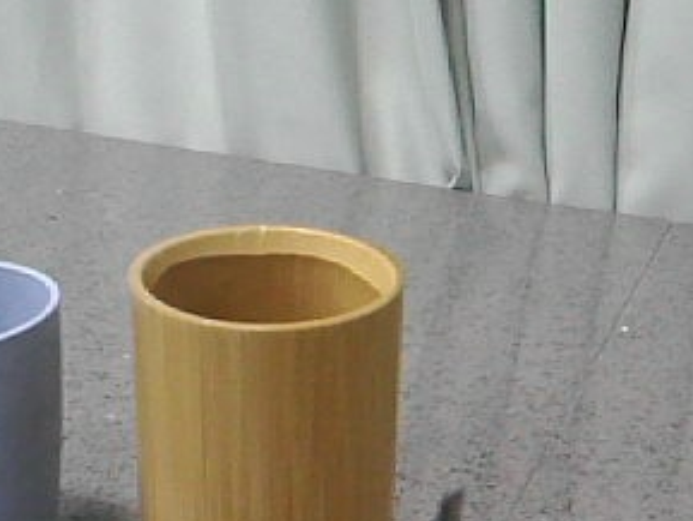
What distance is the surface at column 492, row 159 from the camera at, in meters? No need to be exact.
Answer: The depth is 0.86 meters.
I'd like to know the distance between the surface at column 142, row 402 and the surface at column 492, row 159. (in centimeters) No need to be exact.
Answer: Roughly 55 centimeters.
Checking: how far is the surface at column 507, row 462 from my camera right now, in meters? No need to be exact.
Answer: The camera is 0.50 meters from the surface at column 507, row 462.
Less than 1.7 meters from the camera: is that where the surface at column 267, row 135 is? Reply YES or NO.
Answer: YES
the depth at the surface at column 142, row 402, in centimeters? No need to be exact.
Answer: Approximately 35 centimeters.
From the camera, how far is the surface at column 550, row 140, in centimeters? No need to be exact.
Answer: Roughly 84 centimeters from the viewpoint.
